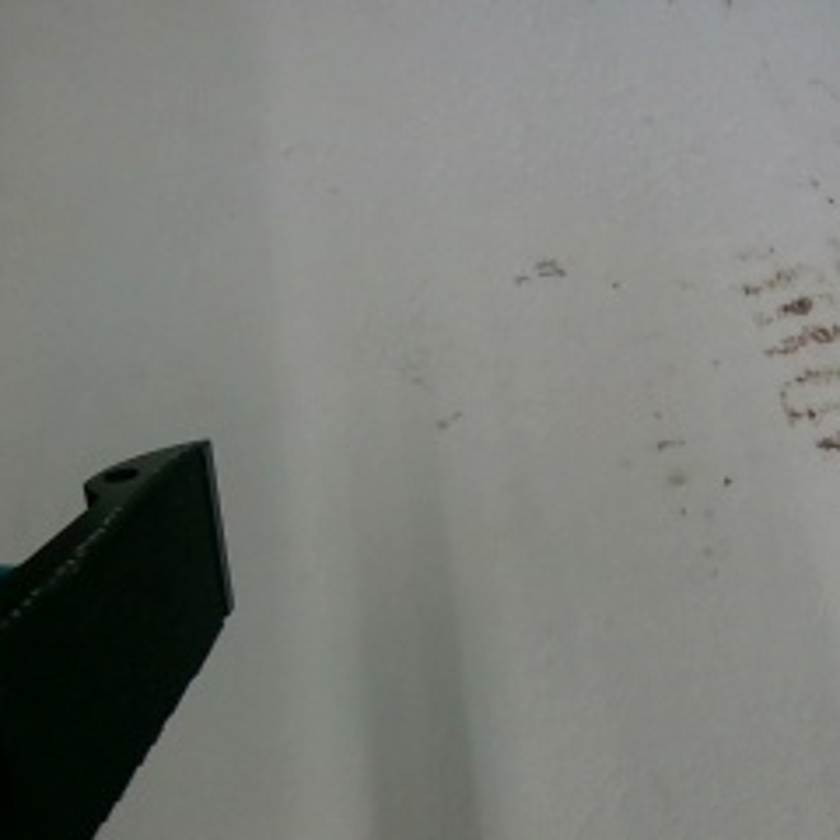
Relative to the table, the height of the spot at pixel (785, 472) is 0 millimeters.
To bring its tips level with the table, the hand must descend 101 millimeters.
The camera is 208 millimeters above the table.
